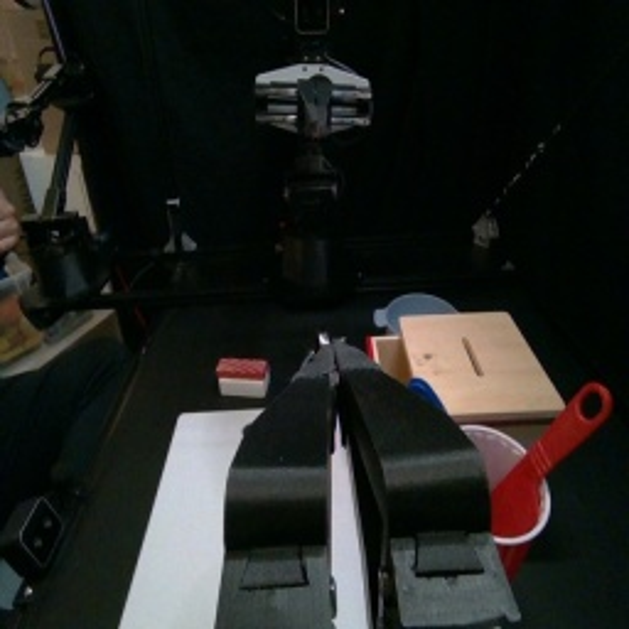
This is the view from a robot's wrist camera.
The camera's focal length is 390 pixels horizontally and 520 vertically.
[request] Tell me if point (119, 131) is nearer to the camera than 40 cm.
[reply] No
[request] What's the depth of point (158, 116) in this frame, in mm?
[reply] 807
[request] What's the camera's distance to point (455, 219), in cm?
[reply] 90.2
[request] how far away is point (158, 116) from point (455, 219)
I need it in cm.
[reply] 68.5
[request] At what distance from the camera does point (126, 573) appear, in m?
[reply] 0.363
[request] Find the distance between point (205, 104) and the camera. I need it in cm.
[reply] 80.0
